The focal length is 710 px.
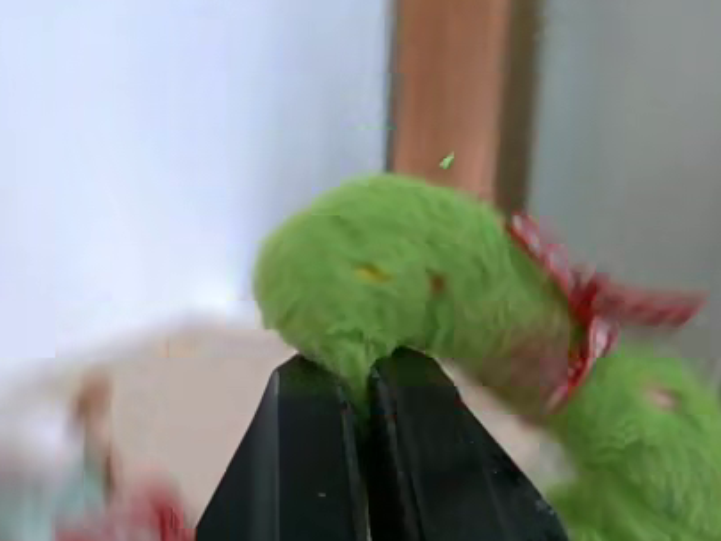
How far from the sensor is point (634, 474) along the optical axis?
0.328ft

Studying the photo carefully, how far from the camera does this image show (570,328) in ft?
0.346

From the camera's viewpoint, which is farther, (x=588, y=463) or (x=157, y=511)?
(x=157, y=511)

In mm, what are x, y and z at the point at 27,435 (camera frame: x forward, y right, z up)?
(394, -197, -97)

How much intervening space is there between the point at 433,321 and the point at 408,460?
3.2 cm

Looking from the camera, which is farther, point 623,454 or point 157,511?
point 157,511

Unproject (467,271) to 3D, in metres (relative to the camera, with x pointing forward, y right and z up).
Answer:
(0.099, 0.014, 0.000)

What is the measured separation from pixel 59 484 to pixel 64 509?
0.015 metres

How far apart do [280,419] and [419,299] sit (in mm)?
30

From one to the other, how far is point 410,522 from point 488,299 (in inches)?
1.70

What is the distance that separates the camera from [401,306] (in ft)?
0.310

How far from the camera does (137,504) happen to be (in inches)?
13.61

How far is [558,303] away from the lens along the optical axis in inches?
4.15

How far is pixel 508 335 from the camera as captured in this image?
0.337 feet

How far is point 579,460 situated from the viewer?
106 mm

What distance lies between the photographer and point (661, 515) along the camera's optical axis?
99mm

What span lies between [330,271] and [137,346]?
0.743 m

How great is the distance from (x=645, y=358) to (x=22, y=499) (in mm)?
387

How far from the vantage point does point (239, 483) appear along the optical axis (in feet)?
0.220

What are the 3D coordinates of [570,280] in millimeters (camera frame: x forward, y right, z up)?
(107, 31, -2)
